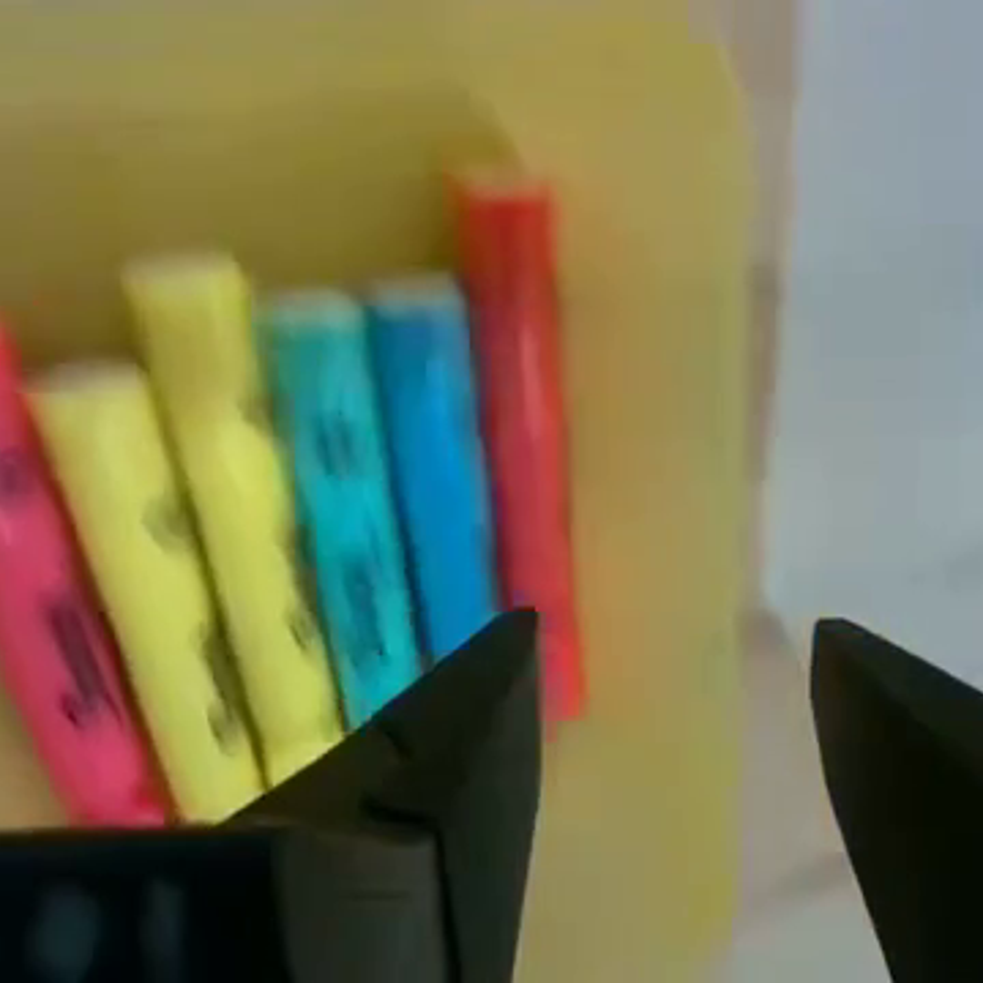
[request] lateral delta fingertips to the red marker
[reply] Left: 2.7 cm
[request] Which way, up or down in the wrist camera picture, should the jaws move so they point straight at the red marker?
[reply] Up
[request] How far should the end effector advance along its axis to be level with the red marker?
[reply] 7.0 cm
